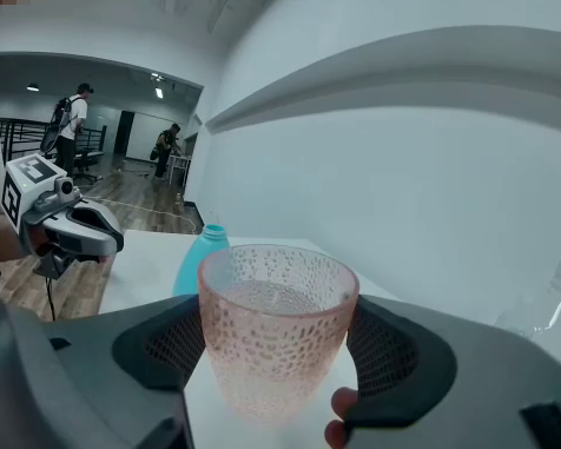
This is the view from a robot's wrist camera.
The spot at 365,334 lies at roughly 2.8 inches from the camera.
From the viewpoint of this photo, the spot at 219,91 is 81.8 inches away.
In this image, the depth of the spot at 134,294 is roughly 8.8 inches.
